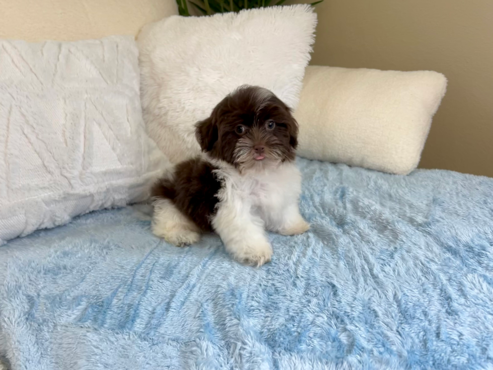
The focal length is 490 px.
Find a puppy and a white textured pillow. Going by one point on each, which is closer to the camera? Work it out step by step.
Puppy: pixel (236, 179), depth ≈ 82.7 cm
White textured pillow: pixel (218, 67), depth ≈ 100.6 cm
Compare the depths: 82.7 < 100.6
Closer: puppy
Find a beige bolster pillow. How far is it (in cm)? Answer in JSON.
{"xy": [367, 116], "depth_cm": 100.2}
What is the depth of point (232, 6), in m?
1.321
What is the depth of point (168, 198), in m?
0.894
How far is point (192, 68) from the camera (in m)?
1.000
